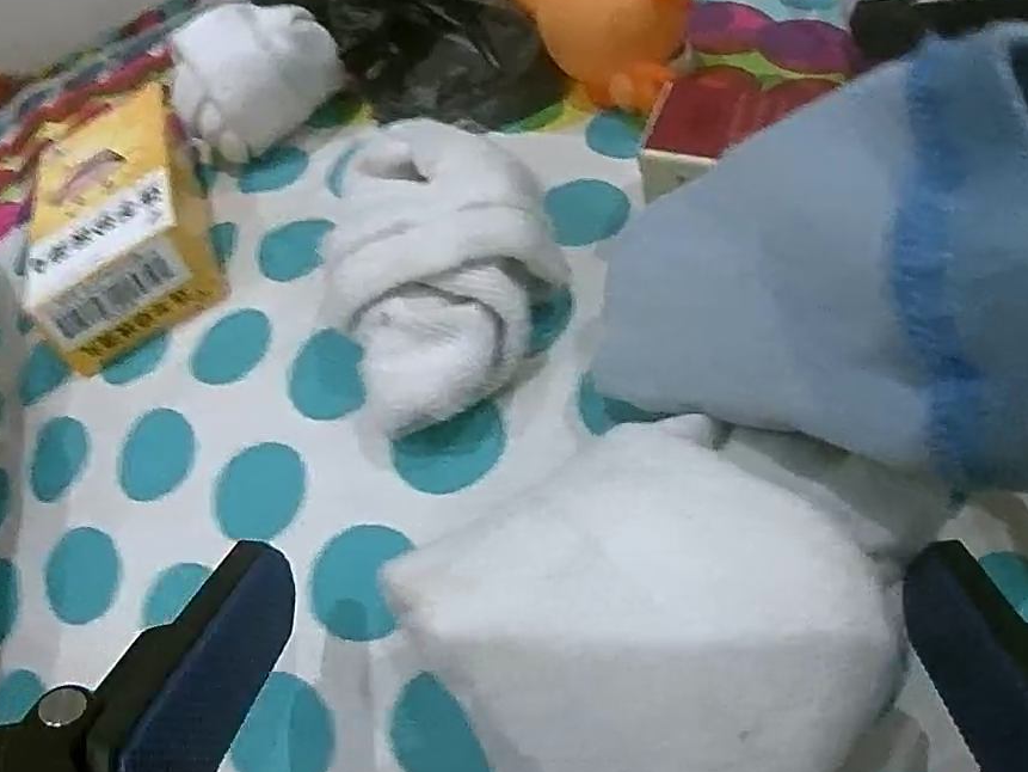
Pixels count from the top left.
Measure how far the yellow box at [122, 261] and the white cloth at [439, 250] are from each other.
Close to 9.0 cm.
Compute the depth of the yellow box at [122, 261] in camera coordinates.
The yellow box at [122, 261] sits about 15.6 cm away.
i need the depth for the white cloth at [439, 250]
That's 14.0 cm.
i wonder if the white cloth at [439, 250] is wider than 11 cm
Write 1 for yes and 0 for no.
0
